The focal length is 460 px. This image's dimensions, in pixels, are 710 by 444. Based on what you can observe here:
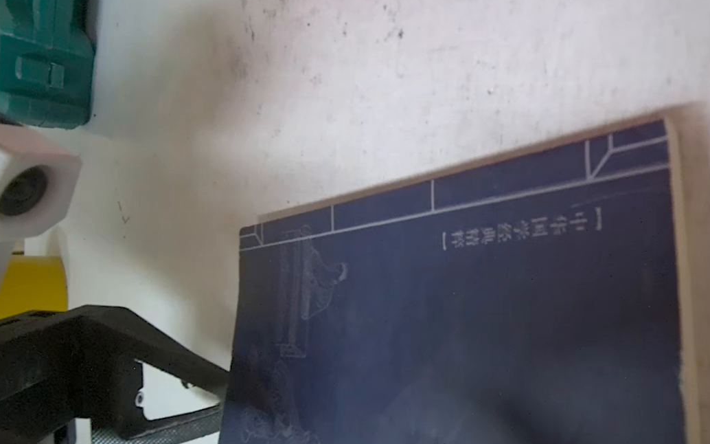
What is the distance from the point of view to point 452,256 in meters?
0.130

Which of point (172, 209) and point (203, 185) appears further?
point (172, 209)

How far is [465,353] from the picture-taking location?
12.4 centimetres

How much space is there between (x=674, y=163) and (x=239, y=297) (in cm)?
19.1

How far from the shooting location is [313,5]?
204 millimetres

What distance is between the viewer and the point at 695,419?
3.16 inches

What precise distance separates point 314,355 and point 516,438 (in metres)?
0.088

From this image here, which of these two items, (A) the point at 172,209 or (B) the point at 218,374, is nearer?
(B) the point at 218,374

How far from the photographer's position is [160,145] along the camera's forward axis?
33.4 cm

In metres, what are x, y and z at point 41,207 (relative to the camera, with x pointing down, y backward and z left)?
(-0.003, -0.207, 0.110)

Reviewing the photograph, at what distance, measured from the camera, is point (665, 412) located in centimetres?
8.2

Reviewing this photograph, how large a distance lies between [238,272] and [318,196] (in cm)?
7.1

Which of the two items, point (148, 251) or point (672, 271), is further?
point (148, 251)

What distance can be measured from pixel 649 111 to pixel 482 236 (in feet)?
0.166

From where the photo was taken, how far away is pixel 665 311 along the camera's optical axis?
3.32 inches

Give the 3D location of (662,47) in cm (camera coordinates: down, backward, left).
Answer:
(-3.8, -9.4, -6.9)

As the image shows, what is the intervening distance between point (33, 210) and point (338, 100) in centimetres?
11.7

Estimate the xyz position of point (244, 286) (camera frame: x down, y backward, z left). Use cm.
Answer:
(2.8, -22.8, 4.6)

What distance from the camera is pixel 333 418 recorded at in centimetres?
16.6

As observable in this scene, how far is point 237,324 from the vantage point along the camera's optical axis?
230 mm

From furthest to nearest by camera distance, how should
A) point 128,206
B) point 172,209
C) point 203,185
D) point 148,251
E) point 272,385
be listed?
point 128,206 → point 148,251 → point 172,209 → point 203,185 → point 272,385

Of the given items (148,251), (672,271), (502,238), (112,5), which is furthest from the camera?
(112,5)
